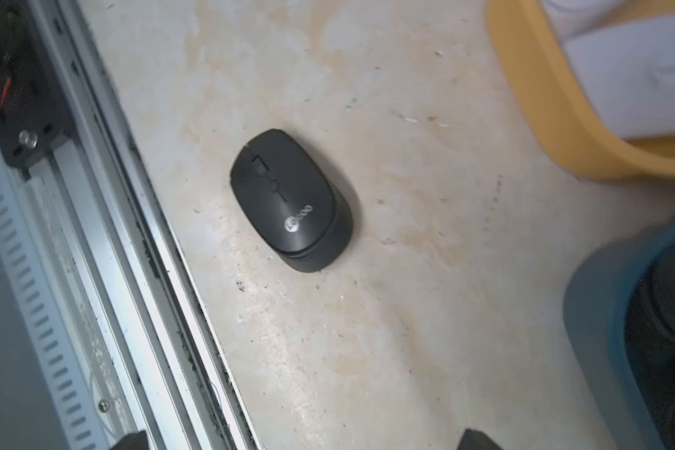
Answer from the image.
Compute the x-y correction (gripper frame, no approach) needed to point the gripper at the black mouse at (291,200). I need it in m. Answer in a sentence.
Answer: It's 0.012 m left and 0.024 m up in the gripper's frame.
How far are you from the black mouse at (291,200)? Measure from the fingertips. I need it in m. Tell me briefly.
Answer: About 0.136 m from the black mouse at (291,200).
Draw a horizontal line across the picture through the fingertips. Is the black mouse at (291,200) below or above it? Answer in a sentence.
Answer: The black mouse at (291,200) appears above the fingertips in the picture.
